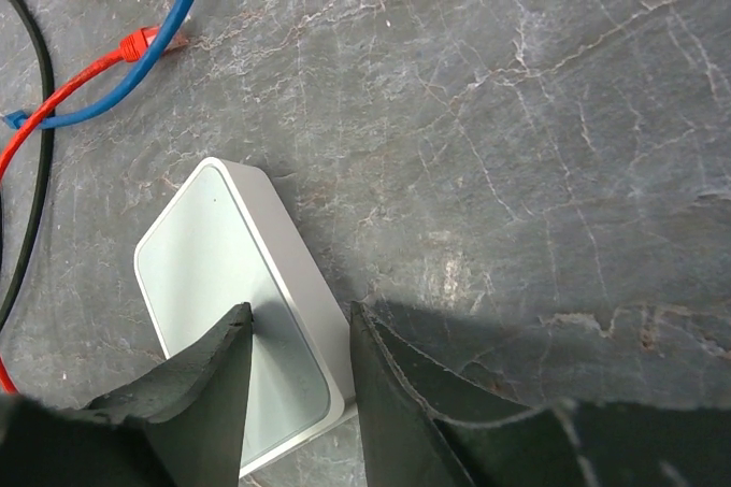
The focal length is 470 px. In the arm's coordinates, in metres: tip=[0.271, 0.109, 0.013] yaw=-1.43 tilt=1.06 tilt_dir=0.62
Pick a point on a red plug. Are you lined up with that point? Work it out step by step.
Red plug: at (134, 43)
Where the gripper would land if lowered straight down: (301, 313)
Gap right in the picture: about -0.103 m
Gap up in the picture: about 0.120 m
Picture right, in the arm's axes = (cos(yaw), sin(yaw)) = (cos(-1.43), sin(-1.43)) = (0.140, -0.990)
Picture up, in the arm's axes = (-sin(yaw), cos(yaw)) = (0.990, 0.140)
Move = gap right * picture right + gap up * picture up = -0.103 * (0.140, -0.990) + 0.120 * (0.990, 0.140) = (0.104, 0.119) m
New position = tip + move = (0.271, 0.109) + (0.104, 0.119) = (0.375, 0.228) m
Distance to move = sqrt(0.104^2 + 0.119^2) = 0.158 m
Lined up (within 0.02 m)? 0.158 >= 0.02, so no
